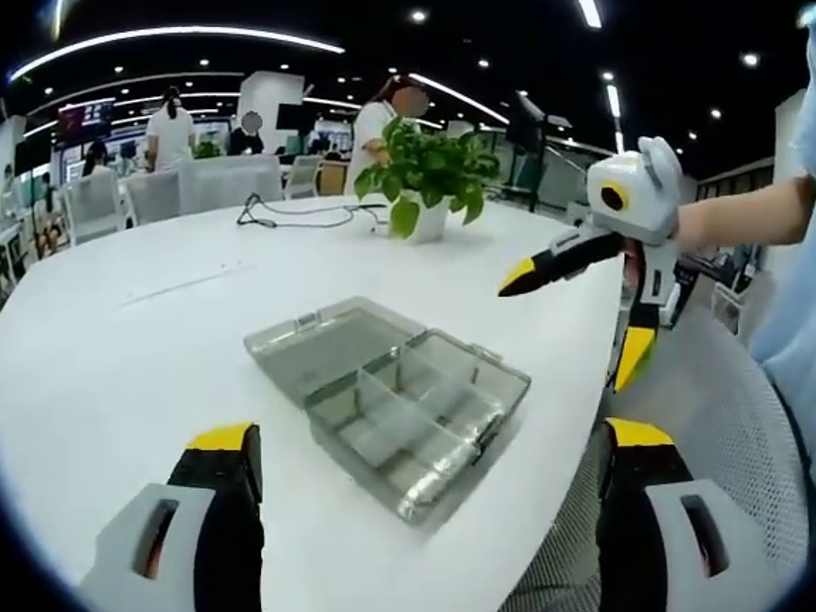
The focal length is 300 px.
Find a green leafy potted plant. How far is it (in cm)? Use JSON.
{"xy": [437, 172], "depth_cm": 63.9}
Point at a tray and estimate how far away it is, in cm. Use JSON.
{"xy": [443, 413], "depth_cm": 26.2}
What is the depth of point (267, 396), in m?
0.24
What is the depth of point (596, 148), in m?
4.46
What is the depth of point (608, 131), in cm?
415.6
